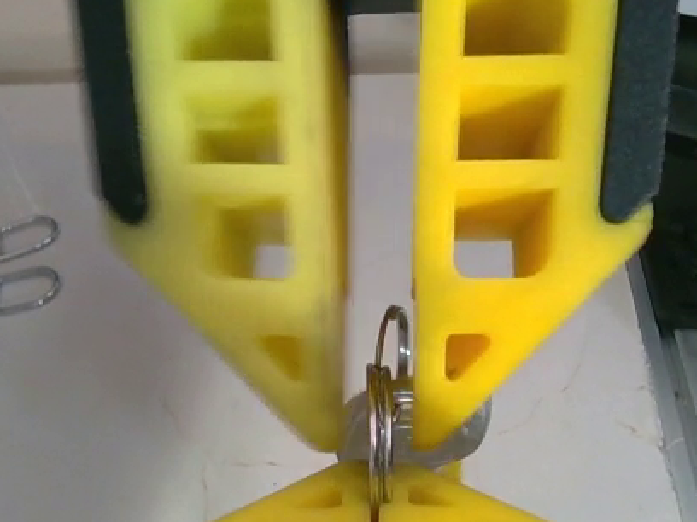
From the camera, how far is point column 62, row 46?
Answer:
79.5 centimeters.
From this vantage point, how far off is point column 369, row 118?
Answer:
60.2 centimeters.
Is point column 540, row 210 in front of point column 397, row 183, as seen from the camera? (yes/no)
Answer:
Yes.
